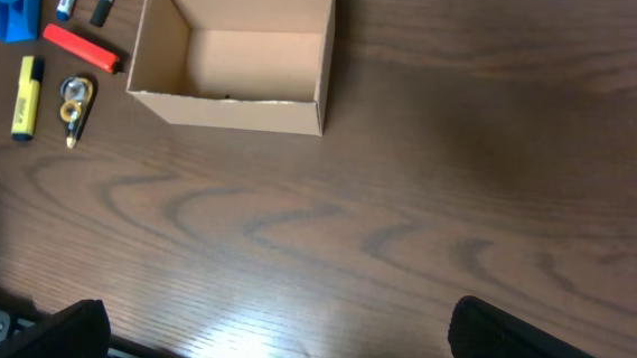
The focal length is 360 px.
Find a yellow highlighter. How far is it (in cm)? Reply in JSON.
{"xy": [30, 71], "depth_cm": 48.0}
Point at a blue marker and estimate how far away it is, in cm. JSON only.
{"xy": [63, 10], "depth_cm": 49.0}
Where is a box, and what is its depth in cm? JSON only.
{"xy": [232, 57], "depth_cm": 45.4}
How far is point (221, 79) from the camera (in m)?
0.45
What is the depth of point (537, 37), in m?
0.40
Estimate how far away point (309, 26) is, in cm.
42.6
